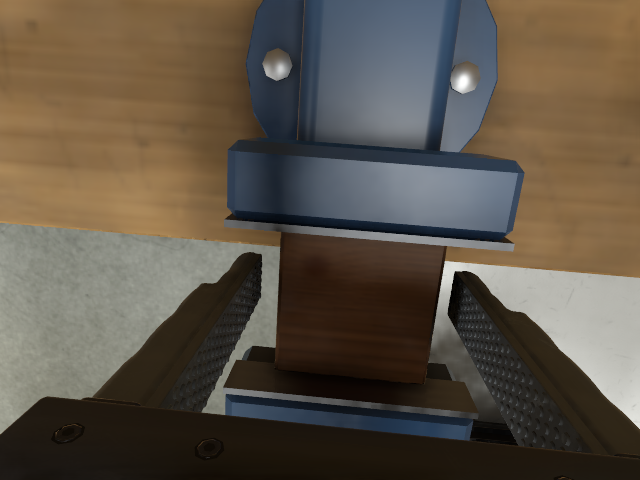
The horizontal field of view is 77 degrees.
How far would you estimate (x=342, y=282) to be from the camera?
0.175 metres

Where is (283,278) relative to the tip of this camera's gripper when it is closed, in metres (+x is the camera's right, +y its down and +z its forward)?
(-0.034, -0.006, -0.030)

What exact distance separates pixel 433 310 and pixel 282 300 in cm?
6.6

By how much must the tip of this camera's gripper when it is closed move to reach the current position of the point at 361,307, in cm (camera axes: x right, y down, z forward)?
(0.0, 0.7, -2.8)

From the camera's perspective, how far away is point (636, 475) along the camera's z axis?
68 mm

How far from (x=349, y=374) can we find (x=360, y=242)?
6.4 cm

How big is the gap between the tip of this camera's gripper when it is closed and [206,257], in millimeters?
1100

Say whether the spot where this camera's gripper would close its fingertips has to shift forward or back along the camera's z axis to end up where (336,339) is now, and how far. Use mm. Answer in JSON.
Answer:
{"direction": "back", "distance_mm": 23}

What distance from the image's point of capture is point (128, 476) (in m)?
0.061

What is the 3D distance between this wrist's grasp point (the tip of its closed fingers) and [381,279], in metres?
0.034

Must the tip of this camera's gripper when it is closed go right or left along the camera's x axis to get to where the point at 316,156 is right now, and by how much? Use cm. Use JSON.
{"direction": "left", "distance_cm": 1.9}

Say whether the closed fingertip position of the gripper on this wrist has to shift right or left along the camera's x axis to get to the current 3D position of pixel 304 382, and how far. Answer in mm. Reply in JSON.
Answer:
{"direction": "left", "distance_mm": 25}

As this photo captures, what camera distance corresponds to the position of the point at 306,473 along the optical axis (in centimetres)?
6.4

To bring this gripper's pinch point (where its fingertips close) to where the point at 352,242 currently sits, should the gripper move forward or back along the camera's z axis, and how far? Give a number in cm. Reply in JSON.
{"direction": "back", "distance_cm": 3.6}

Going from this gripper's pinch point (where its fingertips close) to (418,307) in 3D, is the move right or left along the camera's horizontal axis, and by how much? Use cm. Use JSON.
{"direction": "right", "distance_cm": 2.5}

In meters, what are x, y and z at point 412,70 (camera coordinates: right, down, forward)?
(0.041, -0.075, 0.179)

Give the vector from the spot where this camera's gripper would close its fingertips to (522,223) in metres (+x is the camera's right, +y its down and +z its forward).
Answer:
(0.121, -0.034, 0.072)

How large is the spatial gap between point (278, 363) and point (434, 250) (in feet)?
0.287

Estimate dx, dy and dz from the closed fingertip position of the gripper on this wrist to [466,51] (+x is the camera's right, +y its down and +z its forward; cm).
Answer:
(6.7, -13.1, 2.8)

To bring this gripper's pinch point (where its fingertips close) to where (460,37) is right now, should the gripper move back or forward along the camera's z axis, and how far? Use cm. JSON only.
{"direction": "forward", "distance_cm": 2.6}
